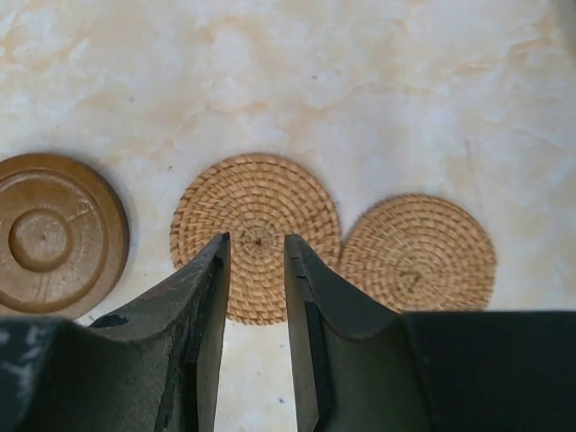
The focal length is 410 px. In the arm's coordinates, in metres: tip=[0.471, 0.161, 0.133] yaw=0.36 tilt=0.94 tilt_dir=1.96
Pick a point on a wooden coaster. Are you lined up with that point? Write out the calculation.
Wooden coaster: at (41, 228)
Going straight down, the gripper lands at: (264, 228)
Error right in the image ≈ -0.142 m
Error up in the image ≈ -0.001 m
Image right, in the arm's axes = (cos(yaw), sin(yaw)) = (cos(0.36), sin(0.36)) = (0.936, 0.352)
Image up, in the arm's axes = (-sin(yaw), cos(yaw)) = (-0.352, 0.936)
Move = error right × image right + error up × image up = -0.142 × (0.936, 0.352) + (-0.001) × (-0.352, 0.936) = (-0.133, -0.051) m
Target = tip + move = (0.471, 0.161) + (-0.133, -0.051) = (0.338, 0.110) m
Distance to move = √((-0.133)² + (-0.051)²) = 0.142 m
Lined up (within 0.02 m)? 0.142 ≥ 0.02, so no
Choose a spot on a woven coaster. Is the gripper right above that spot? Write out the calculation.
Woven coaster: at (418, 254)
Going straight down, the gripper lands at: (264, 228)
Error right in the image ≈ 0.098 m
Error up in the image ≈ -0.015 m
Image right, in the arm's axes = (cos(yaw), sin(yaw)) = (cos(0.36), sin(0.36)) = (0.936, 0.352)
Image up, in the arm's axes = (-sin(yaw), cos(yaw)) = (-0.352, 0.936)
Move = error right × image right + error up × image up = 0.098 × (0.936, 0.352) + (-0.015) × (-0.352, 0.936) = (0.097, 0.020) m
Target = tip + move = (0.471, 0.161) + (0.097, 0.020) = (0.568, 0.181) m
Distance to move = √(0.097² + 0.020²) = 0.099 m
Lined up (within 0.02 m)? 0.099 ≥ 0.02, so no
